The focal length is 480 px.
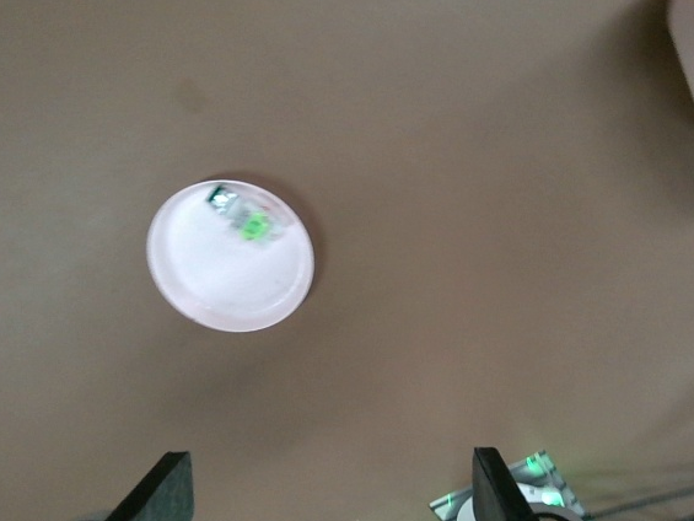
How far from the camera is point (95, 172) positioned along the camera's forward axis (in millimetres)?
532

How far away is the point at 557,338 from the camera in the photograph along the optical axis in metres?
0.596

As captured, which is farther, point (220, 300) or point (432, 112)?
point (220, 300)

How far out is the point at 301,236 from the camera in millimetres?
543

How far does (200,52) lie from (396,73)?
0.644 feet

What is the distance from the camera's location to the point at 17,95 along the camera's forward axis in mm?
505

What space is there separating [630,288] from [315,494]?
20.67 inches

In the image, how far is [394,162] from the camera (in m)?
0.521

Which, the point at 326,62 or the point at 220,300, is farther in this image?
the point at 220,300

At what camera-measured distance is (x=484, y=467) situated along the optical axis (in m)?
0.130

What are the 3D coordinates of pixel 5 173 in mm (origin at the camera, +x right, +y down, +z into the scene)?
(-373, -94, 535)

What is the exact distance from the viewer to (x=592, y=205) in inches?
21.00

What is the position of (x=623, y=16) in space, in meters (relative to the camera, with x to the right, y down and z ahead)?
(0.273, -0.241, 0.465)

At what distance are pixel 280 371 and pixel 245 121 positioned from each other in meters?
0.313

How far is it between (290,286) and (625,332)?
430 millimetres

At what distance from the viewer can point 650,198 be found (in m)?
0.528

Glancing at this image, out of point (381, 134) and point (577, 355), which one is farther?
point (577, 355)
